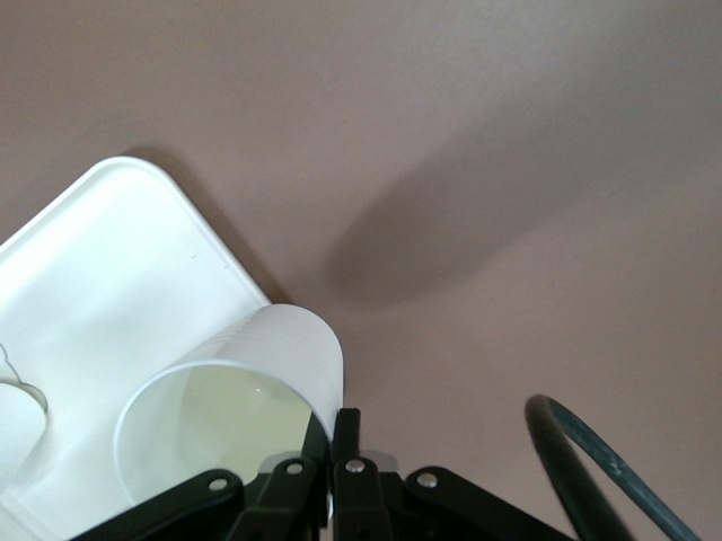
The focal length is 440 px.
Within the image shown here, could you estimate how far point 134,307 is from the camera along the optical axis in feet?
0.96

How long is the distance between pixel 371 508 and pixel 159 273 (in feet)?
0.79

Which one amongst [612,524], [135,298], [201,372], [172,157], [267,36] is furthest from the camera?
[135,298]

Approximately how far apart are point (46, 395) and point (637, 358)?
0.42 m

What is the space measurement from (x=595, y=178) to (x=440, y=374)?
15.8 centimetres

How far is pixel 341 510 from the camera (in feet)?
0.31

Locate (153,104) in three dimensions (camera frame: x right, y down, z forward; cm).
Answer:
(-12.4, -10.0, 25.7)

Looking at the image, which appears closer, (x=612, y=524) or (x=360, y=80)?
(x=612, y=524)

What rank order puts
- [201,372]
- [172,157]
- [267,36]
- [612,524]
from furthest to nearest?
[172,157], [267,36], [201,372], [612,524]

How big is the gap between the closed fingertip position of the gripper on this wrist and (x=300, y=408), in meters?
0.06

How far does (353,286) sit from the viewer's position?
11.24 inches

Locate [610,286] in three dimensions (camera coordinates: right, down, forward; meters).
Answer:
(0.159, 0.009, 0.278)

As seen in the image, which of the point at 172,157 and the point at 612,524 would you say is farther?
the point at 172,157

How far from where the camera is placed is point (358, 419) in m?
0.15

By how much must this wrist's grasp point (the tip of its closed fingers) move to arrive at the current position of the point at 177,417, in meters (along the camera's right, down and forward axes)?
(-0.063, -0.002, 0.008)

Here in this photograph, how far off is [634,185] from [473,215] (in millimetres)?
97

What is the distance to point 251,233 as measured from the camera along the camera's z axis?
278 millimetres

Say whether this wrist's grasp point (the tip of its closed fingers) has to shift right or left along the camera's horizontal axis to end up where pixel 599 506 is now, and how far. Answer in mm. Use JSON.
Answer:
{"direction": "right", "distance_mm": 56}

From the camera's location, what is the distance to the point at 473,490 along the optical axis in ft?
0.34

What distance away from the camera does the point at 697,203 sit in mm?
261

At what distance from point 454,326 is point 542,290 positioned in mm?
61

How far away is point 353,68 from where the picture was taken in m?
0.25

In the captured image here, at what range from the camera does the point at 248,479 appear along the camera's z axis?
17.5 cm

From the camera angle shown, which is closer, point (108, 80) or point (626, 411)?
point (108, 80)

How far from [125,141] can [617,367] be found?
350 mm

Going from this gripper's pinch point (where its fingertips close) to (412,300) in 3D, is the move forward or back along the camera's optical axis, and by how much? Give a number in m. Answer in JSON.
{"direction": "forward", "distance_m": 0.122}

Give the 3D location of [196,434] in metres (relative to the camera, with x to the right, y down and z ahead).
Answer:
(-0.069, 0.067, 0.179)
